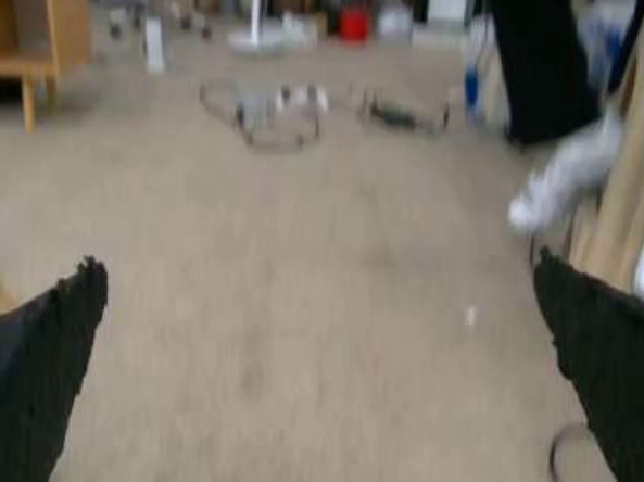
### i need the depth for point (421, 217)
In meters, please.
about 1.38 m

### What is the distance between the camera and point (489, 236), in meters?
about 1.32 m

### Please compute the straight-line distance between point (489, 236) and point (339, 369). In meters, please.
about 0.60 m

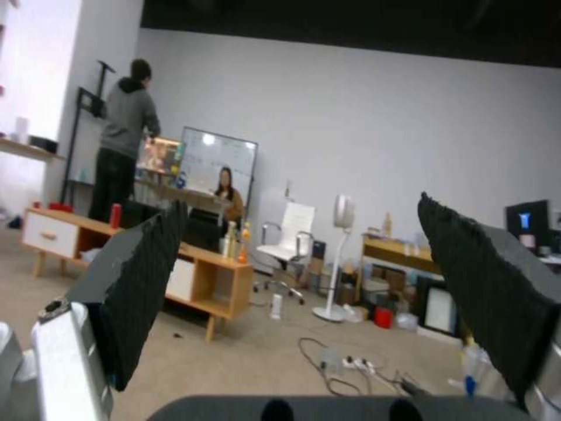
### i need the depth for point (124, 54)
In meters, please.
about 4.51 m

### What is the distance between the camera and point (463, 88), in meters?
about 4.31 m

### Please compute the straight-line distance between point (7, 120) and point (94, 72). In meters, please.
about 1.13 m

